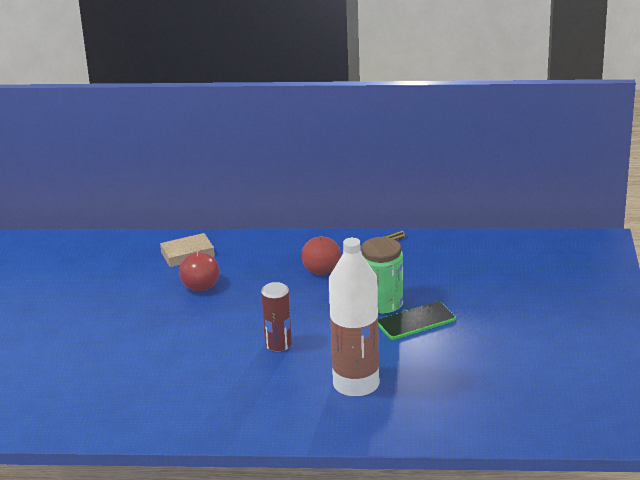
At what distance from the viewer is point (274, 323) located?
2.770 meters

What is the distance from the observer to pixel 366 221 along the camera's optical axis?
337.8 cm

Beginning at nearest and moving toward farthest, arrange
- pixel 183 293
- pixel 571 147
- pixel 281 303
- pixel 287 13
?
pixel 281 303 → pixel 183 293 → pixel 571 147 → pixel 287 13

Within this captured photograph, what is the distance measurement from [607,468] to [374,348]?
0.470 metres

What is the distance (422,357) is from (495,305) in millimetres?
235

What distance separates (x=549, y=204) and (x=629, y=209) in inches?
54.17

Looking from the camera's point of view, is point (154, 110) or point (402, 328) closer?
point (402, 328)

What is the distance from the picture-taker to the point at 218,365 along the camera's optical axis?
9.116 feet

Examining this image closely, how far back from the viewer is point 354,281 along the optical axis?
255.7 centimetres

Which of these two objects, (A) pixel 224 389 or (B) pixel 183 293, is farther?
(B) pixel 183 293

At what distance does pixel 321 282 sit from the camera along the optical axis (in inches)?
118.88

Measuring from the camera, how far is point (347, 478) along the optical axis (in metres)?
3.542

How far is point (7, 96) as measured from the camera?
3.267 m

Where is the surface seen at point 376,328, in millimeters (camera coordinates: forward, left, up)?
(2631, -104, -163)

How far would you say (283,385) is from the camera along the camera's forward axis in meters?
2.715

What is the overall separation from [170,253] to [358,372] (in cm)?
63.5

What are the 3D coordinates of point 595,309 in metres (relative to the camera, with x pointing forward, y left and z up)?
(2.894, -0.557, -0.141)
